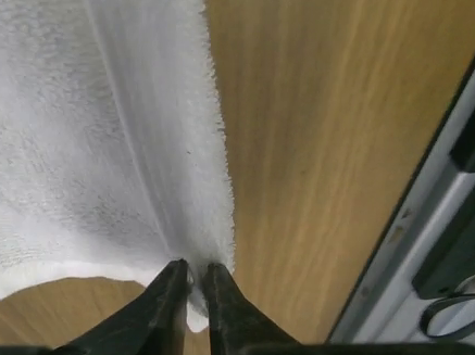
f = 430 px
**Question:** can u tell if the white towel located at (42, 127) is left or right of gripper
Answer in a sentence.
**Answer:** That's left.

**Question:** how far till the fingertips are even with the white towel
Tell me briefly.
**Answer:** Around 1.2 centimeters to go.

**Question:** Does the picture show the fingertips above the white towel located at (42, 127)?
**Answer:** No.

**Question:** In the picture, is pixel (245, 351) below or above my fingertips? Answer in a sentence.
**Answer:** In the picture, pixel (245, 351) is below the fingertips.

